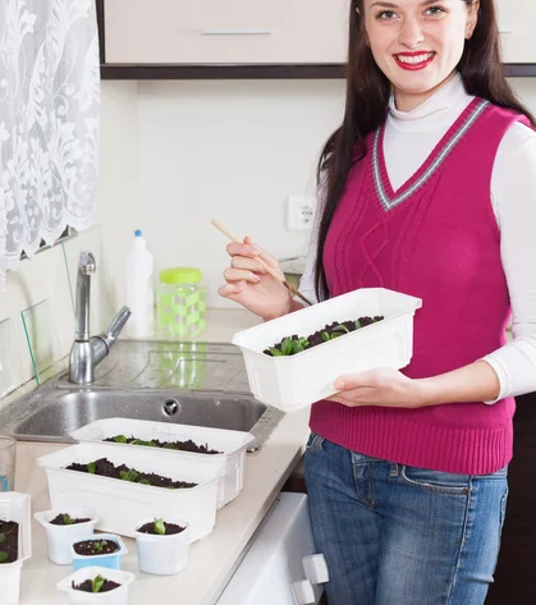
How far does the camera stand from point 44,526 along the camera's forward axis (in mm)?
1460

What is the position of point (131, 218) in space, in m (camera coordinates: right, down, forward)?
(-0.35, -0.22, 2.84)

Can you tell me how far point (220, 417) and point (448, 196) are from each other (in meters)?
0.82

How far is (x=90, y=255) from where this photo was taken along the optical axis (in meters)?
2.26

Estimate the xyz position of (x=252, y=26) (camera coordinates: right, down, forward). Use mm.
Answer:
(-33, -598, 2395)

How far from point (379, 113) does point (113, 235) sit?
44.2 inches

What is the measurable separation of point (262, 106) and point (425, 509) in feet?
4.85

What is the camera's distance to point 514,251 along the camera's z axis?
1508 millimetres

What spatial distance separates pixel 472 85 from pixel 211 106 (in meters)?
1.27

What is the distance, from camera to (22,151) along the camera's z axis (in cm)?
196

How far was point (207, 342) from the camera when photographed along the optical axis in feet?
8.37

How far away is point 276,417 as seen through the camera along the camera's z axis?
2.06 meters

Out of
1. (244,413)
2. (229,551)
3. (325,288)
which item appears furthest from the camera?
(244,413)

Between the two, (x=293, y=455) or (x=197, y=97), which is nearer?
(x=293, y=455)

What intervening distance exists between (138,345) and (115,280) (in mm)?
247

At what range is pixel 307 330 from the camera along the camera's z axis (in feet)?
5.36

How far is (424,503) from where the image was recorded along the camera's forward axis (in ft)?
5.18

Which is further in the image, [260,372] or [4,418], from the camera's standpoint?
[4,418]

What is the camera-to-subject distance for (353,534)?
167cm

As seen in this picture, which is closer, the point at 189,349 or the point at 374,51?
the point at 374,51

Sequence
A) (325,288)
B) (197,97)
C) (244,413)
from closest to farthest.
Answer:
(325,288) < (244,413) < (197,97)

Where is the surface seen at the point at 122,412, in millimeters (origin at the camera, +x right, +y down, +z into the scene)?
(-293, 221, 2242)

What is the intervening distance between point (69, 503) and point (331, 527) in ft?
1.33
